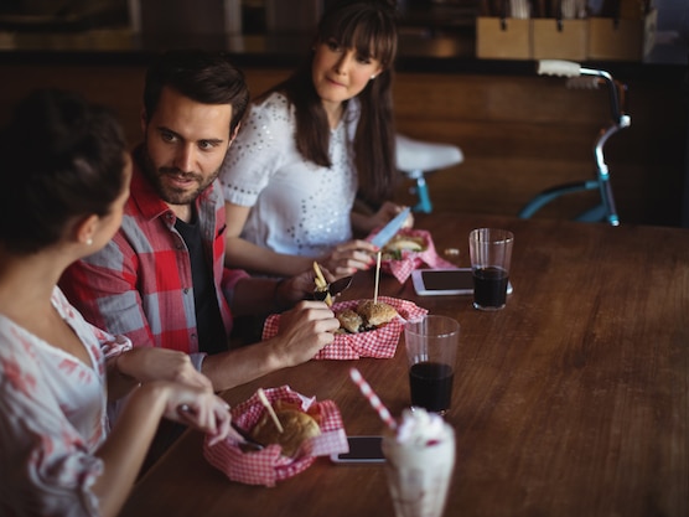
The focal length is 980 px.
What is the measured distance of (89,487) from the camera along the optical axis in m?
1.29

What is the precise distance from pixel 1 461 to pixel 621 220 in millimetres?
3053

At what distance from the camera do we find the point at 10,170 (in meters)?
1.30

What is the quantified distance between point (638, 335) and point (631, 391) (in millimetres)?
279

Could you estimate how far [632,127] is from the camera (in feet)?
12.4

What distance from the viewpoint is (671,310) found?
6.90ft

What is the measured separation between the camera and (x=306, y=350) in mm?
1767

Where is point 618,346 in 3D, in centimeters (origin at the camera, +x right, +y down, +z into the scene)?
(53, 17, 191)

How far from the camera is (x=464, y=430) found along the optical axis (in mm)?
1569

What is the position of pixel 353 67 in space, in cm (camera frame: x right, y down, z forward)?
(2, -51, 261)

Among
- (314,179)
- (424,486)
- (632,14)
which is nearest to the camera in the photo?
(424,486)

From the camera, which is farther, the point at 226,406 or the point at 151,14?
the point at 151,14

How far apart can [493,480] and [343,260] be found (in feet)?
2.98

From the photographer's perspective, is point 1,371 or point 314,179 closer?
point 1,371

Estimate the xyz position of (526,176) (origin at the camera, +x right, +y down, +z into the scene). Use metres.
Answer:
(0.74, -0.33, 4.02)

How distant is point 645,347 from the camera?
6.24 ft

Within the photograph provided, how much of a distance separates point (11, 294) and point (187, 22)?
4.78 metres

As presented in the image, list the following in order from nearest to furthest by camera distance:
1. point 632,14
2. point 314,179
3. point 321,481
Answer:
point 321,481, point 314,179, point 632,14

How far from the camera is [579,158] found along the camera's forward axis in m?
3.90

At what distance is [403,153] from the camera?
356cm

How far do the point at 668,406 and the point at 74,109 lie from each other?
3.51 feet

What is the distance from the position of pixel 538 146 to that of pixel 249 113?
170cm

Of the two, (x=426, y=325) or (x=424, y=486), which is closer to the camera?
(x=424, y=486)
